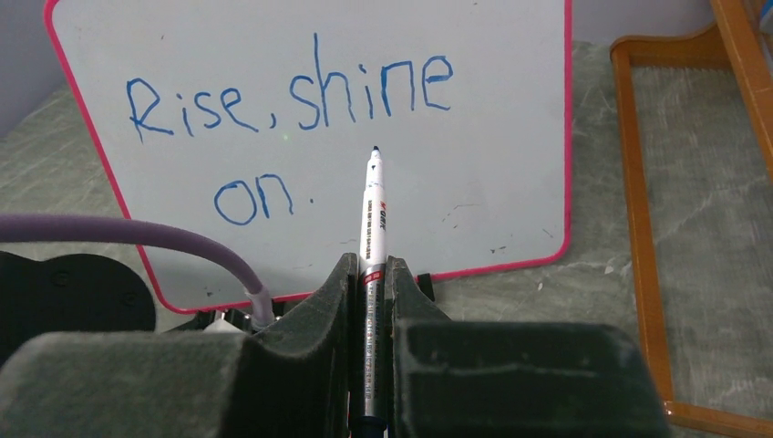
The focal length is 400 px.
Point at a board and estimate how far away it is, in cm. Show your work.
Position in the image: (242, 95)
Edges: (97, 149), (570, 149)
Size in pixels = 570 − 97 = 473 px
Actual size ≈ 42.0 cm
Distance from the camera = focal length × actual size / size in pixels = 400 × 42.0 / 473 = 35.5 cm
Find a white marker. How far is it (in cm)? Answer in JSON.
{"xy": [368, 410], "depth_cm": 9.7}
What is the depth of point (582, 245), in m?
0.43
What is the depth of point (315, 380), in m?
0.06
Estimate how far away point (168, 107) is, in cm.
33.5
